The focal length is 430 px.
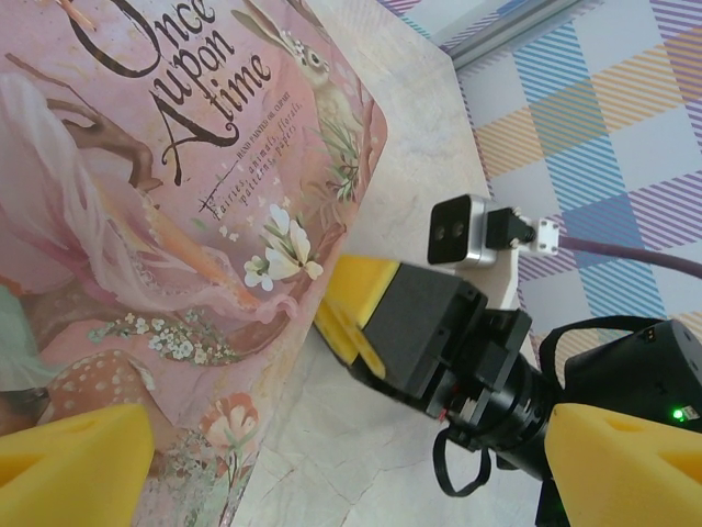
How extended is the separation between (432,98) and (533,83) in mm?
216

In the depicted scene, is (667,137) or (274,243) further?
(667,137)

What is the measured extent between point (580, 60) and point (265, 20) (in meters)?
0.612

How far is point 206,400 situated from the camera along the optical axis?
12.5 centimetres

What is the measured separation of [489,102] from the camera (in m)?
0.706

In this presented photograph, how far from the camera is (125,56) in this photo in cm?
12.9

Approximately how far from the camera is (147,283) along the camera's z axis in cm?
11.7

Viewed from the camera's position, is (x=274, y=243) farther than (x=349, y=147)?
No

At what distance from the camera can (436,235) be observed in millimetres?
274

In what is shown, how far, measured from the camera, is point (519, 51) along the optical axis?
67.3 centimetres

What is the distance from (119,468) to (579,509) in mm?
88

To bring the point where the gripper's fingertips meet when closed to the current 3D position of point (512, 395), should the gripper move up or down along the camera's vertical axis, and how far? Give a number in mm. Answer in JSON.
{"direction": "down", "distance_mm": 34}

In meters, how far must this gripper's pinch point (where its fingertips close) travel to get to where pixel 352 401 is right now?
0.213

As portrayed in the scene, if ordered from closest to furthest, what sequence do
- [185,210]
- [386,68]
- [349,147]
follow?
[185,210] < [349,147] < [386,68]

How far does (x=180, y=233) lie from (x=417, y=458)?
0.285 metres

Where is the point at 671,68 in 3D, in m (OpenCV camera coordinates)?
(0.430, -0.258, 0.561)

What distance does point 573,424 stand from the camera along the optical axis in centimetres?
8.3

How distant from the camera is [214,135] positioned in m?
0.147

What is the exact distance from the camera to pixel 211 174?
0.143 m

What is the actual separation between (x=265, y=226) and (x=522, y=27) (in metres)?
0.664

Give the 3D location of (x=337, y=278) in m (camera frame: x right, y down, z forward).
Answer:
(-0.003, 0.006, 0.200)

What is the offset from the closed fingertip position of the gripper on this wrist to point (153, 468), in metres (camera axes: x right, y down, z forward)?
(-0.050, 0.017, 0.017)

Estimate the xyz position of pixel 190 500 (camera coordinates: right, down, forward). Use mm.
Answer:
(-42, 64, 117)

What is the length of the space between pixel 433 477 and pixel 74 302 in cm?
32.5

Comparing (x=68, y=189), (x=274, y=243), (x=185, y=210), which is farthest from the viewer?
(x=274, y=243)

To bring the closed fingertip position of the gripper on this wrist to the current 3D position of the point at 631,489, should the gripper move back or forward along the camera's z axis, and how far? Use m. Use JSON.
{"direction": "back", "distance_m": 0.025}

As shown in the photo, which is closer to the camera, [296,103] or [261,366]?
[261,366]
